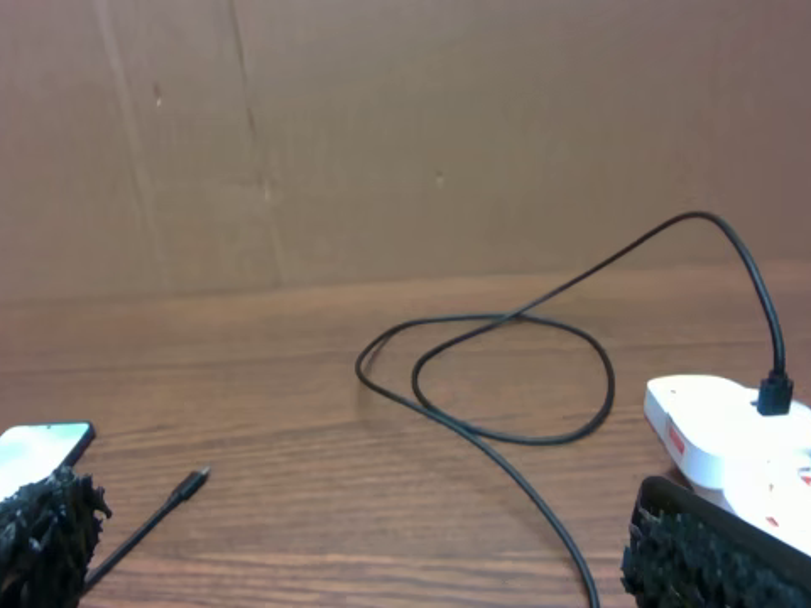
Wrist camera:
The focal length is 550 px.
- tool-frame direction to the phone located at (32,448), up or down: down
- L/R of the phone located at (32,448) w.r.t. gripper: left
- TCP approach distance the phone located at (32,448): 9.9 inches
